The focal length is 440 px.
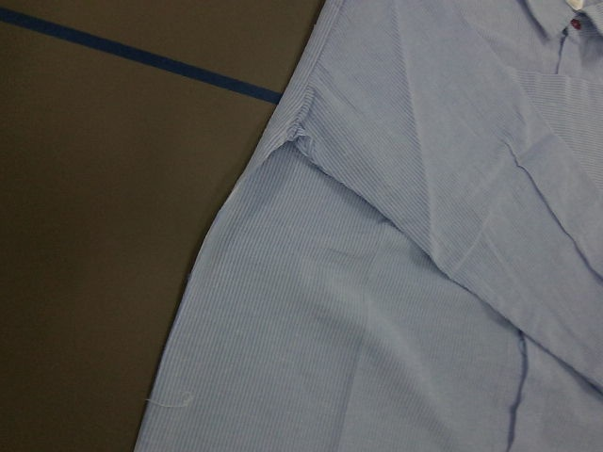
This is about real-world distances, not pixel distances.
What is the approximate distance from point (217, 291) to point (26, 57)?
203 millimetres

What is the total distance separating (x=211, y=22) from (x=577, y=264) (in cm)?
36.1

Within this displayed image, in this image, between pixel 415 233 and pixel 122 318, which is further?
pixel 415 233

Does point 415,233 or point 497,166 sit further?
point 497,166

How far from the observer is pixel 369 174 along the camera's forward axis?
0.343 metres

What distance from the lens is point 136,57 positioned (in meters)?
0.313

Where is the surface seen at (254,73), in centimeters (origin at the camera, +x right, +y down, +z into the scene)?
(-3.6, -11.9, 33.6)

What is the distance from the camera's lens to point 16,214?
0.908 ft

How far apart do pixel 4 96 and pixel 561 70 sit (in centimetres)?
46.7

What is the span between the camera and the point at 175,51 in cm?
32.2

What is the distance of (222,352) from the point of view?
29.5cm

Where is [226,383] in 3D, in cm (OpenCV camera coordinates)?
(-5.0, 10.3, 29.1)

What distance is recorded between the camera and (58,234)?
0.281 metres

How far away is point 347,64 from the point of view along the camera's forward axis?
35.6 cm

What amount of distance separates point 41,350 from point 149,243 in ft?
0.297

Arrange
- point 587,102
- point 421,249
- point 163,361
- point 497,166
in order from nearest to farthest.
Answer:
point 163,361, point 421,249, point 497,166, point 587,102

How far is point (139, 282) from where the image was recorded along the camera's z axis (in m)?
0.290

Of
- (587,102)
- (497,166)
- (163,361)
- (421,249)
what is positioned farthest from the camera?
(587,102)

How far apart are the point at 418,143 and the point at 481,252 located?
0.102 m

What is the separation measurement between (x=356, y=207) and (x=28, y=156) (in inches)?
8.98

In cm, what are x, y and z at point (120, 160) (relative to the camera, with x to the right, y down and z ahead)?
(-12.4, -4.6, 29.9)

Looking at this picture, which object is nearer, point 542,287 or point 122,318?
point 122,318

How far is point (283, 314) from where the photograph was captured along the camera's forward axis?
30.8 centimetres
